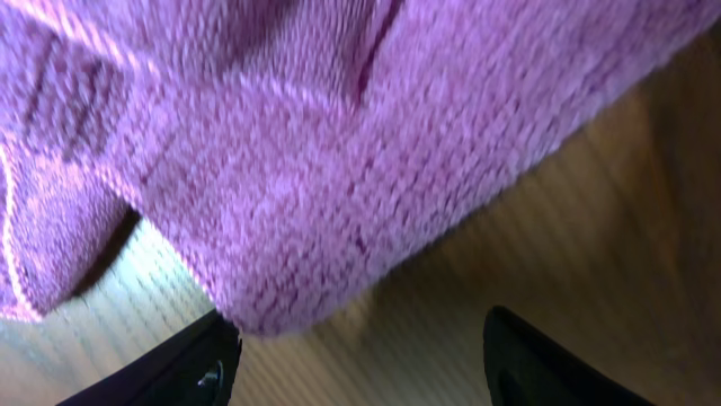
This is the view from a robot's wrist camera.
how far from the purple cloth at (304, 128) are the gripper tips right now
Approximately 5.4 cm
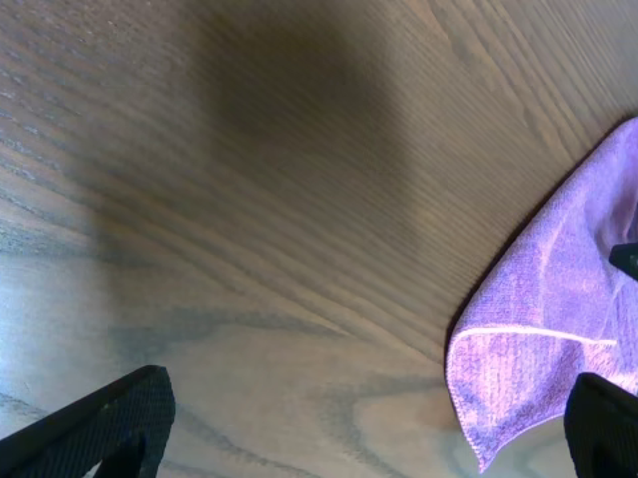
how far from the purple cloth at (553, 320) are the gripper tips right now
Approximately 27.7 cm
